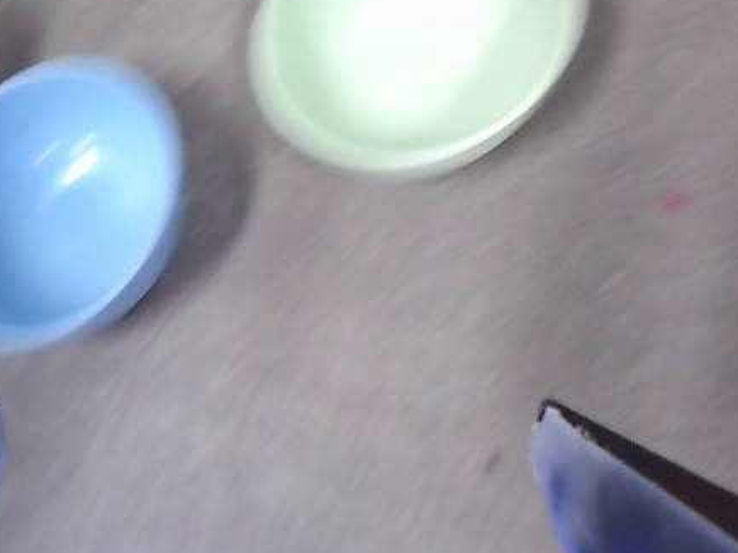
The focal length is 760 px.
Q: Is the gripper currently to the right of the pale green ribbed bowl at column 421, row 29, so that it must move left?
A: no
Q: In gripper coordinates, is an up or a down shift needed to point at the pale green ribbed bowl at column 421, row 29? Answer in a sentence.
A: In gripper coordinates, pointing straight at the pale green ribbed bowl at column 421, row 29 requires the gripper to move up.
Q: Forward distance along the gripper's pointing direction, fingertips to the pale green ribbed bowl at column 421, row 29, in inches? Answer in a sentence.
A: The fingertips would draw level with the pale green ribbed bowl at column 421, row 29 after a forward move of 11.4 inches.
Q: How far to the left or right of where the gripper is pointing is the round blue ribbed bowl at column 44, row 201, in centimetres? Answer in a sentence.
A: To line the gripper up with the round blue ribbed bowl at column 44, row 201, it needs to move 12.4 centimetres to the left.
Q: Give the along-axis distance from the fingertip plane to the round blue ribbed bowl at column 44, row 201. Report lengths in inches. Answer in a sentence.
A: Ignoring sideways offset, the round blue ribbed bowl at column 44, row 201 is ahead of the fingertips along the tool axis by 11.4 inches.
